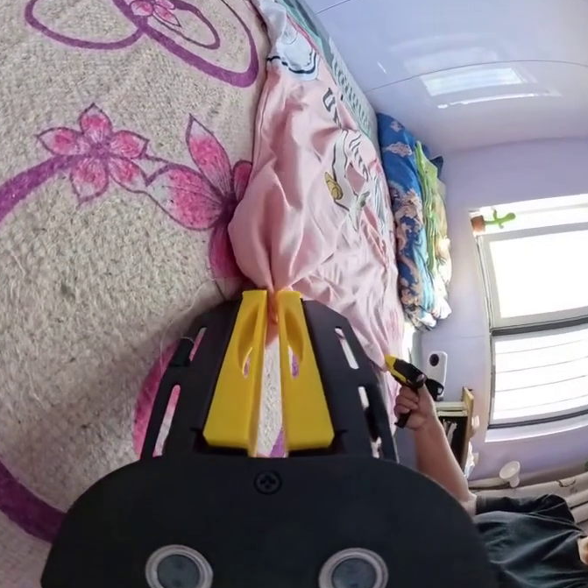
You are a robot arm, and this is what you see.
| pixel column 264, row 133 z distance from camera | 21.3 centimetres |
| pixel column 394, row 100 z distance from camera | 110.7 centimetres |
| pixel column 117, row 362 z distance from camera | 8.4 centimetres |
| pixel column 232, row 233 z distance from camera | 15.6 centimetres |
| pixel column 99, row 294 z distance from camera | 8.1 centimetres |
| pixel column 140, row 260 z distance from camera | 10.0 centimetres |
